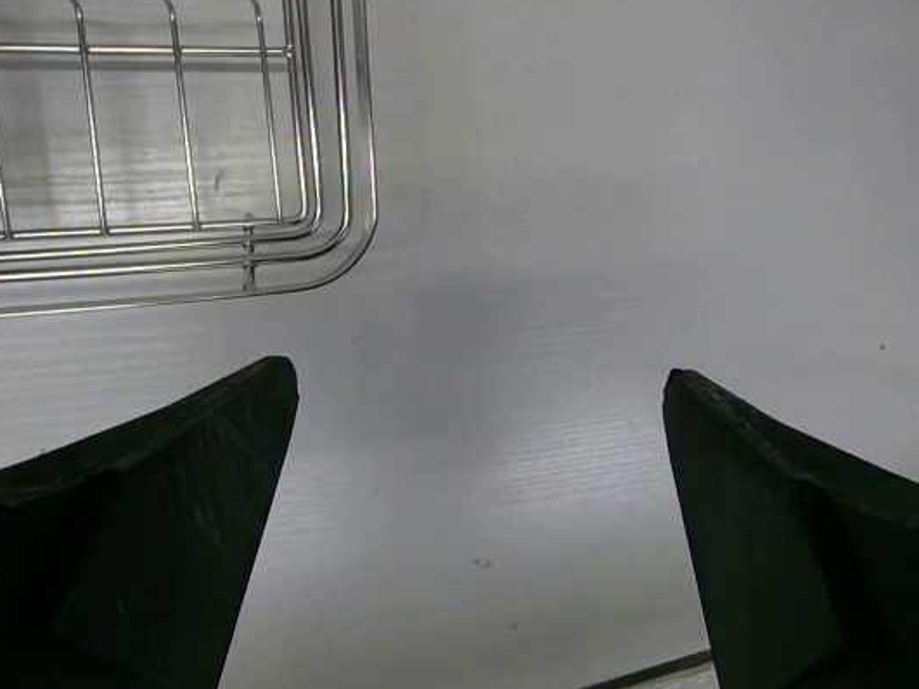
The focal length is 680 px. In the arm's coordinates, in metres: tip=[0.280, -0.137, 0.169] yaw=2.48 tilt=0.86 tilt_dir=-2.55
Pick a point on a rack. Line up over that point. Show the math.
Rack: at (106, 191)
Spot straight below the gripper: (367, 312)
Offset right in the image ≈ -0.100 m
Offset up in the image ≈ 0.049 m
Image right, in the arm's axes = (cos(yaw), sin(yaw)) = (cos(2.48), sin(2.48)) = (-0.789, 0.614)
Image up, in the arm's axes = (-sin(yaw), cos(yaw)) = (-0.614, -0.789)
Move = offset right · image right + offset up · image up = -0.100 · (-0.789, 0.614) + 0.049 · (-0.614, -0.789) = (0.049, -0.100) m
Goal = tip + move = (0.280, -0.137) + (0.049, -0.100) = (0.329, -0.237) m
Length of the move = √(0.049² + (-0.100)²) = 0.111 m
Already lined up (within 0.02 m)? 0.111 ≥ 0.02, so no
